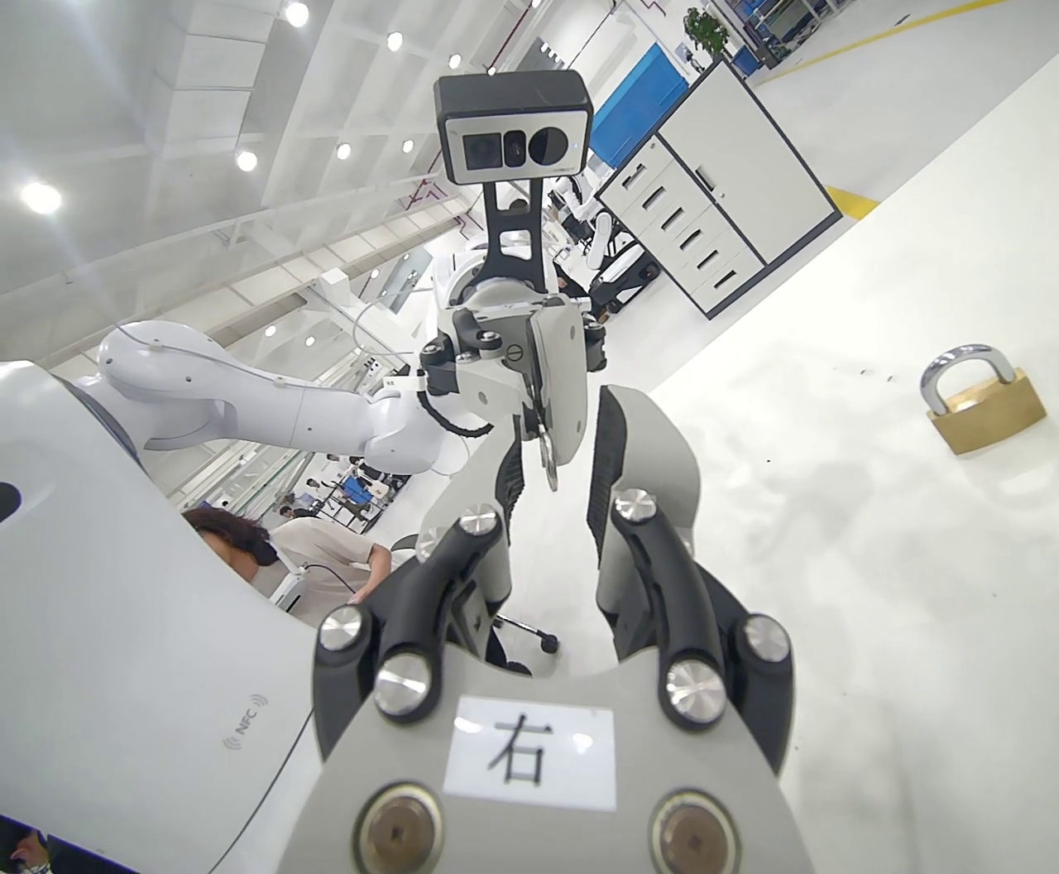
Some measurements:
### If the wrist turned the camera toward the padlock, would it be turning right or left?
Right

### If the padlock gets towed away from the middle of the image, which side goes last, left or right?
Left

